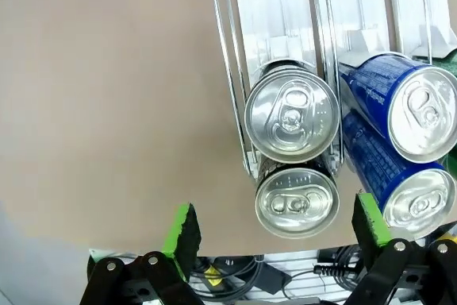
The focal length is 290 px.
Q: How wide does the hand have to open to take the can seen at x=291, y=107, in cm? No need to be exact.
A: Something like 5 cm.
